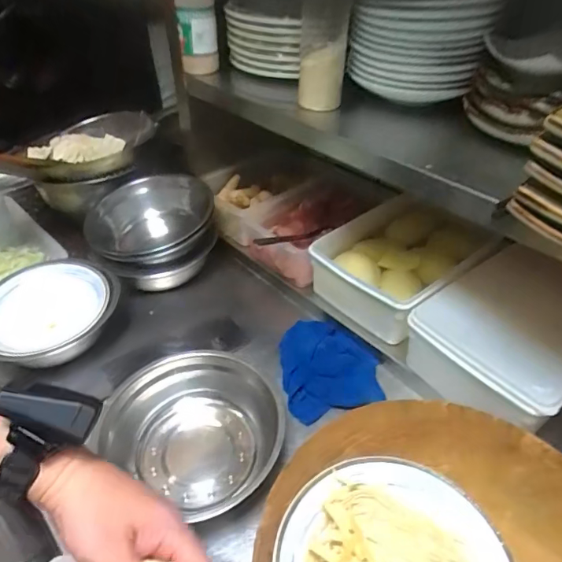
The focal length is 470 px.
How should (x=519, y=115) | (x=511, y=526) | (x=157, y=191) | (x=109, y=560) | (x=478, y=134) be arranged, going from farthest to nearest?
(x=157, y=191), (x=478, y=134), (x=519, y=115), (x=511, y=526), (x=109, y=560)

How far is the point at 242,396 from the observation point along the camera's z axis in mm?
656

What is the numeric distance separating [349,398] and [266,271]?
312 mm

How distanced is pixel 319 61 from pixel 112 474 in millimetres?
553

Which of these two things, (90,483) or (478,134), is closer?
(90,483)

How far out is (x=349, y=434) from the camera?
525mm

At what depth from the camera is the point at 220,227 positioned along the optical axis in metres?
0.912

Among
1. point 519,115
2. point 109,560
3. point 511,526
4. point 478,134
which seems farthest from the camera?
point 478,134

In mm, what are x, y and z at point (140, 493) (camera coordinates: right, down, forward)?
(-105, 159, 350)

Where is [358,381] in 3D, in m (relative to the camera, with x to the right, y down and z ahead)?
(0.111, 0.144, 0.669)

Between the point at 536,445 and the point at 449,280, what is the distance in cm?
24.9

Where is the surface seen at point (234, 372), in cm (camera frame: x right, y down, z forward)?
(-6.5, 13.0, 66.2)

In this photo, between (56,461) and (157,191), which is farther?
(157,191)

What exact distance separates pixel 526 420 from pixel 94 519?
465mm

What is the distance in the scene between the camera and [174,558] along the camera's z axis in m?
0.334

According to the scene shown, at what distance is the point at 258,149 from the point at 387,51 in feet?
1.459

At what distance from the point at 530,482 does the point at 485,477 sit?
4.6cm

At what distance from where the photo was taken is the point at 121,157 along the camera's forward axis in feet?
2.970

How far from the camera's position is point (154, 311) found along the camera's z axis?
0.829 m

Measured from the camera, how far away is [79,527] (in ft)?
1.074

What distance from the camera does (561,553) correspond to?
42.8cm

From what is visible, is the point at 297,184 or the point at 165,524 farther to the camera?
the point at 297,184

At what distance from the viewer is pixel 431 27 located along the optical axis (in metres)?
0.550
